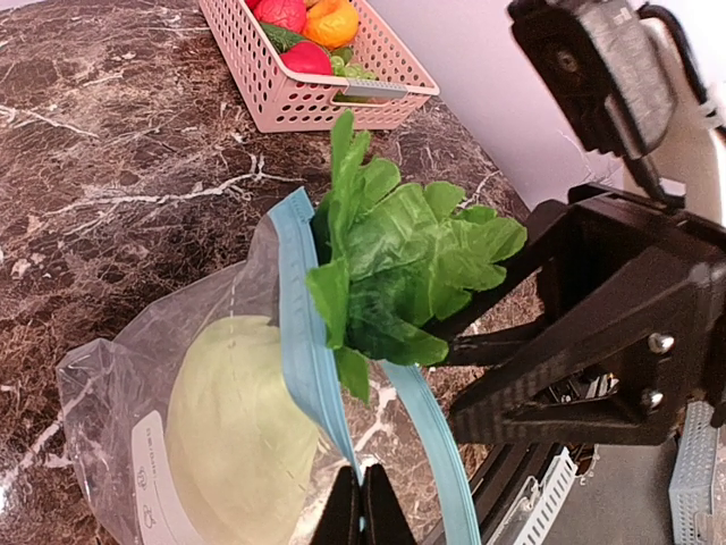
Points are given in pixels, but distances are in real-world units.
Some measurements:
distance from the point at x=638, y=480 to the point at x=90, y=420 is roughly 0.677 meters
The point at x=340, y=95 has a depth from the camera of 0.348 meters.
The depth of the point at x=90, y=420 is 0.188 meters.
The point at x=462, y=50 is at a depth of 0.590 meters.
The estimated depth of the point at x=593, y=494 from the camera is 0.363 meters.
